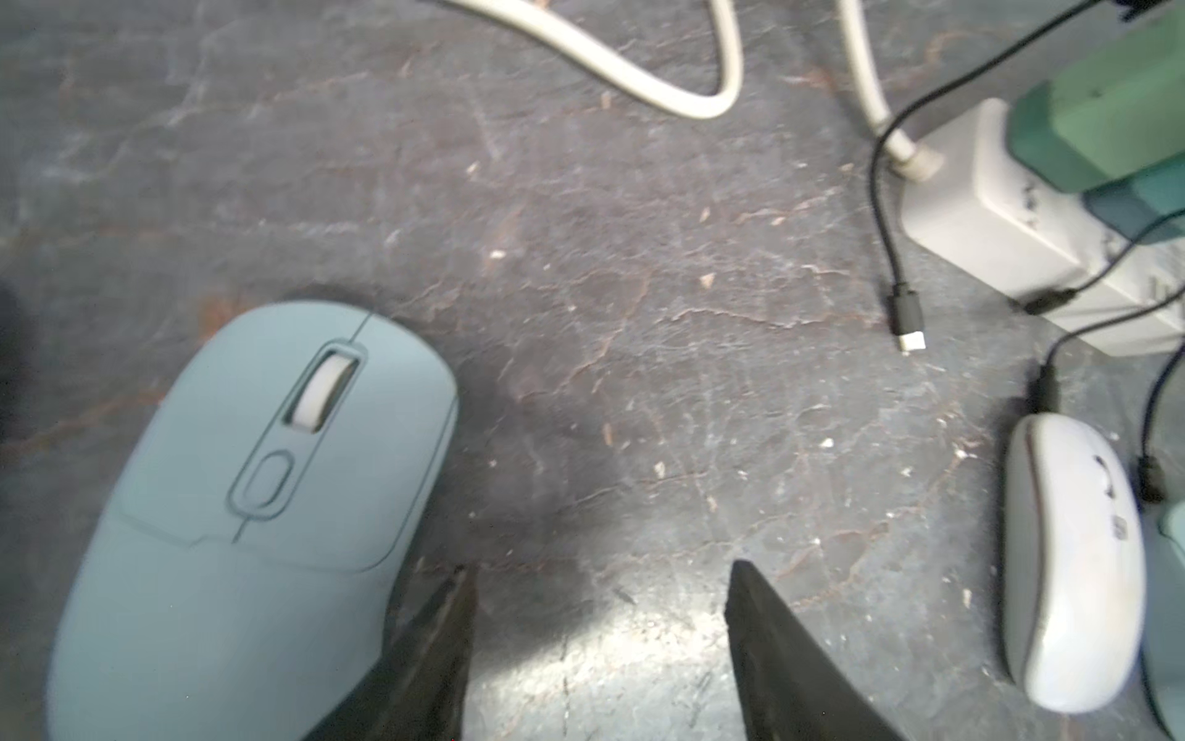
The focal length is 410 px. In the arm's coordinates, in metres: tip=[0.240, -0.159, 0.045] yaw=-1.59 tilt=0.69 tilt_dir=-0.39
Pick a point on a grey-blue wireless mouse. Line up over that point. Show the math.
Grey-blue wireless mouse: pixel (257, 501)
Going straight down, the gripper lands at: (566, 552)
Error right in the image ≈ -0.070 m
Error up in the image ≈ 0.021 m
Image right, in the arm's axes = (cos(yaw), sin(yaw)) = (cos(-1.59), sin(-1.59)) = (-0.019, -1.000)
Image up, in the arm's axes = (-sin(yaw), cos(yaw)) = (1.000, -0.019)
Move = error right * image right + error up * image up = -0.070 * (-0.019, -1.000) + 0.021 * (1.000, -0.019) = (0.022, 0.070) m
Target = tip + move = (0.240, -0.159) + (0.022, 0.070) = (0.262, -0.089) m
Distance to move = sqrt(0.022^2 + 0.070^2) = 0.073 m
Lined up already (within 0.02 m)? 0.073 >= 0.02, so no
